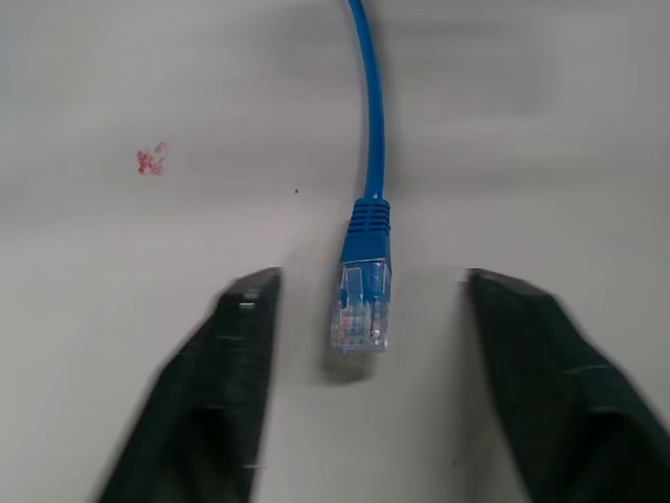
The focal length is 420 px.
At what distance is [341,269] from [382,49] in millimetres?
75

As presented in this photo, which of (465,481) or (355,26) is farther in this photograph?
(355,26)

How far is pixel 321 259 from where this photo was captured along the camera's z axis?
107mm

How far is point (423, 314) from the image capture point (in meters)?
0.10

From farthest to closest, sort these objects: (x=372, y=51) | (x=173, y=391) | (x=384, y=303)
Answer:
(x=372, y=51) > (x=384, y=303) > (x=173, y=391)

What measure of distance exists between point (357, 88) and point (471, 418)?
3.74 inches

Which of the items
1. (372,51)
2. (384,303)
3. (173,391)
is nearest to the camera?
(173,391)

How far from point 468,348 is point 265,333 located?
0.153 ft

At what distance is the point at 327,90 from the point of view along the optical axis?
12.4 cm

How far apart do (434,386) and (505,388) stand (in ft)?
0.05

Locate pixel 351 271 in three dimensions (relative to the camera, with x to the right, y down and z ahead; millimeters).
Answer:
(4, 4, 93)

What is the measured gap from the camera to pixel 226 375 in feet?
0.21

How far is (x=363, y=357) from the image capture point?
0.10 metres

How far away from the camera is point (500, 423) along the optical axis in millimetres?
85

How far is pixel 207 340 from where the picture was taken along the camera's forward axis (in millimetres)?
71

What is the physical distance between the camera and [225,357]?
68 millimetres

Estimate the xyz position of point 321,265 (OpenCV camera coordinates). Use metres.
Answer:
(-0.003, 0.003, 0.107)

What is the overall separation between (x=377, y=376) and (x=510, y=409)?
0.093ft

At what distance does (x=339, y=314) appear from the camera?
8.9 centimetres

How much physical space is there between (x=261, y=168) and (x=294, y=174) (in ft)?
0.03

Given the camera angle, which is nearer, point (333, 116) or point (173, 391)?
point (173, 391)

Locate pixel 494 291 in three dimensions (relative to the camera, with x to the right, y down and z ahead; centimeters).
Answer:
(3.5, 0.9, 9.0)

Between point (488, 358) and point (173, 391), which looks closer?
point (173, 391)
